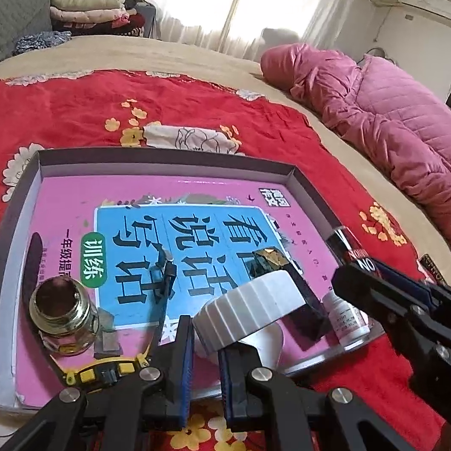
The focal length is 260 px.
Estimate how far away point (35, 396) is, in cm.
10.9
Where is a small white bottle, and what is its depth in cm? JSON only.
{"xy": [348, 320], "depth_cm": 17.8}
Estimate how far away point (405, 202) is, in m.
0.520
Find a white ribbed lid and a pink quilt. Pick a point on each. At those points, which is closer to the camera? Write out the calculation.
White ribbed lid: at (269, 297), depth ≈ 9.7 cm
Pink quilt: at (376, 107), depth ≈ 64.7 cm
Depths: 9.7 < 64.7
Closer: white ribbed lid
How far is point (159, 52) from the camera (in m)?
0.872
